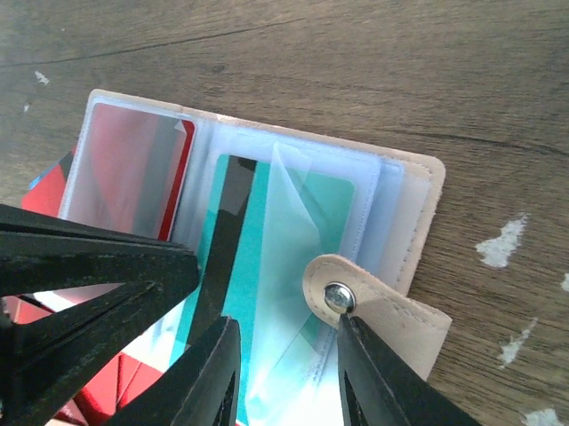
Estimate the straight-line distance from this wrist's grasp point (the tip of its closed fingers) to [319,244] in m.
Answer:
0.029

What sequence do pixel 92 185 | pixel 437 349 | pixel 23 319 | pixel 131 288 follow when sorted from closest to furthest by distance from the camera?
1. pixel 437 349
2. pixel 131 288
3. pixel 92 185
4. pixel 23 319

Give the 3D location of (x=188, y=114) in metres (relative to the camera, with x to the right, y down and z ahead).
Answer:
(-0.037, -0.038, 0.135)

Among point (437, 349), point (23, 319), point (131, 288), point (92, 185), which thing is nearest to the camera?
point (437, 349)

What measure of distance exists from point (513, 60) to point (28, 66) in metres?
0.239

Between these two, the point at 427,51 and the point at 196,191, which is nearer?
the point at 427,51

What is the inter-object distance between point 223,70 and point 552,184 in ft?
0.380

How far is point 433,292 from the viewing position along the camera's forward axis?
9.9 cm

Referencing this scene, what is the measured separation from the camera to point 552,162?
0.291 feet

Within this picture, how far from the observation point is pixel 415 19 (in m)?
0.106

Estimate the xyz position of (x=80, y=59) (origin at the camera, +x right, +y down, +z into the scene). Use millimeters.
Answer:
(-105, -80, 178)

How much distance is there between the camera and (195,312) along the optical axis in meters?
0.128

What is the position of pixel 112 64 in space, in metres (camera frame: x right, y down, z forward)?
(-0.083, -0.072, 0.167)

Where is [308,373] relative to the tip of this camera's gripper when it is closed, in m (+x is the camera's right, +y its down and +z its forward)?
(0.006, 0.015, 0.011)

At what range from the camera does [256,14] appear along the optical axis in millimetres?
132

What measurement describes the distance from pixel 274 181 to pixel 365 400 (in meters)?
0.068

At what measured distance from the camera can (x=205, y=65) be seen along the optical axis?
0.141 m

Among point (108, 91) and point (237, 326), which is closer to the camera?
point (237, 326)

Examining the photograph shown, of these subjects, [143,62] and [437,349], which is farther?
[143,62]

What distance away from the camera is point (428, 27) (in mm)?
104

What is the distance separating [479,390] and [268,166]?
0.089m

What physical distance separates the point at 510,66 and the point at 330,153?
0.178 ft

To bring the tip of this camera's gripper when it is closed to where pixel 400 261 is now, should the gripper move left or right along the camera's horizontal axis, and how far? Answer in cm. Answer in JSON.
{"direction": "right", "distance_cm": 3.2}

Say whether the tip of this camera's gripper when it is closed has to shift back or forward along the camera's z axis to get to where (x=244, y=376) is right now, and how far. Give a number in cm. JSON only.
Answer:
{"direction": "forward", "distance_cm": 1.9}

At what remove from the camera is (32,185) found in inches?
7.47

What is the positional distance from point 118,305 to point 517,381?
119mm

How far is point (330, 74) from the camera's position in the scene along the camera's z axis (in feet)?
0.384
